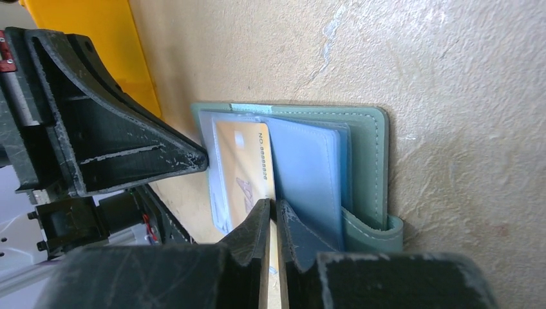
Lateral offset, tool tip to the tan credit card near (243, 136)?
left: 0.7 in
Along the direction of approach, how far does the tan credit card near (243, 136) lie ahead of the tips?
around 1.4 in
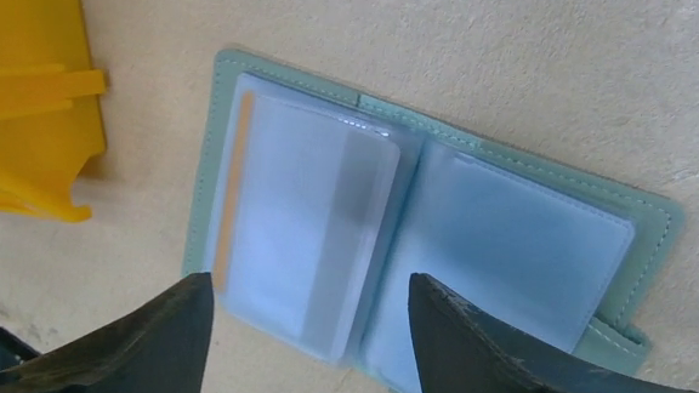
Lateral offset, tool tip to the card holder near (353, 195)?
right: 0.6 in
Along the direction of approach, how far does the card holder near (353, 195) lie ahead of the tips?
around 1.6 in
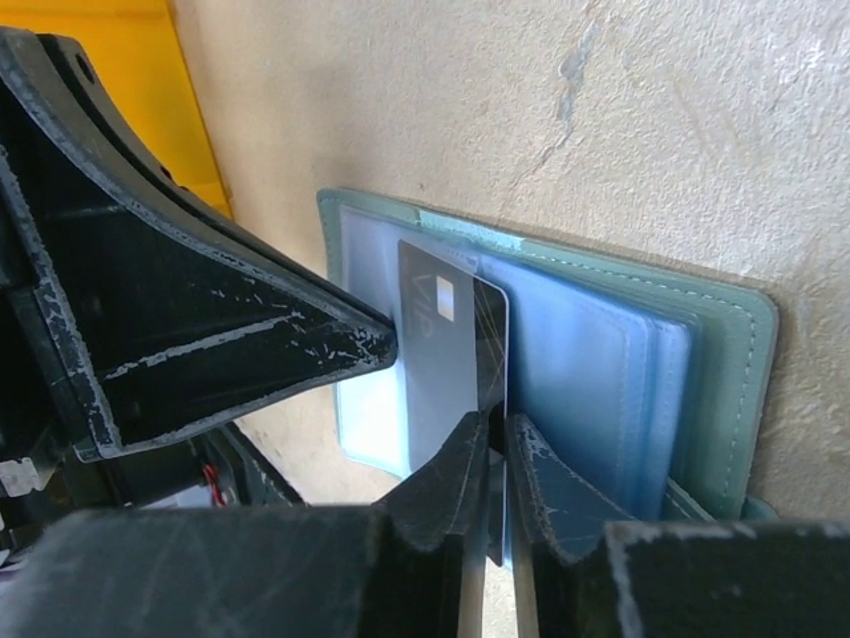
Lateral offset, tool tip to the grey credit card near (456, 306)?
left: 0.5 in
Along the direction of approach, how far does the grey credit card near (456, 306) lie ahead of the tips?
around 1.0 in
